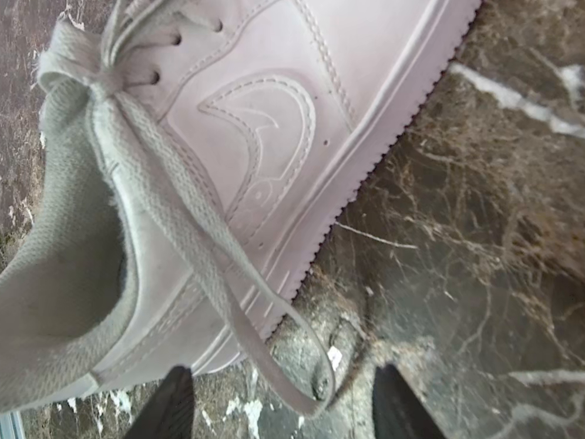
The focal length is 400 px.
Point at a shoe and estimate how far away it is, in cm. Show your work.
Position in the image: (221, 118)
Opposite edges: (52, 37), (376, 162)
Size in pixels = √((376 − 52)² + (162 − 37)²) = 347 px
Actual size ≈ 12.0 cm
Depth = focal length × actual size / size in pixels = 400 × 12.0 / 347 = 13.8 cm
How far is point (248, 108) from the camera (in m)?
0.13
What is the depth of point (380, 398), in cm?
8.6
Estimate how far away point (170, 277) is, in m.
0.13
